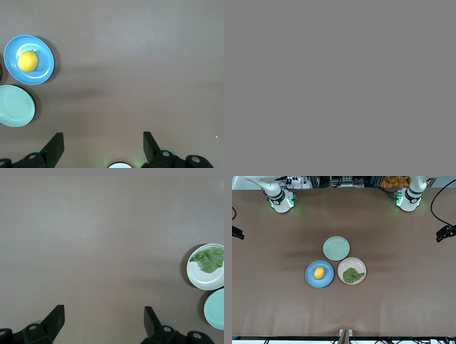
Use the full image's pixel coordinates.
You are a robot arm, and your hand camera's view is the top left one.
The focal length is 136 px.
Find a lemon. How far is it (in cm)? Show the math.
Location: (27, 61)
Endpoints: (28, 50), (28, 72)
Span in pixels = 72 - 50 = 22 px
True span ≈ 8.1 cm
Distance = focal length × true span / span in pixels = 136 × 8.1 / 22 = 50.1 cm
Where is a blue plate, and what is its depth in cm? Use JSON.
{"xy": [45, 69], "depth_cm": 56.0}
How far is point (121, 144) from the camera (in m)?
0.646
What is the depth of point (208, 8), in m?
0.509
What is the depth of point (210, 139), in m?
0.636
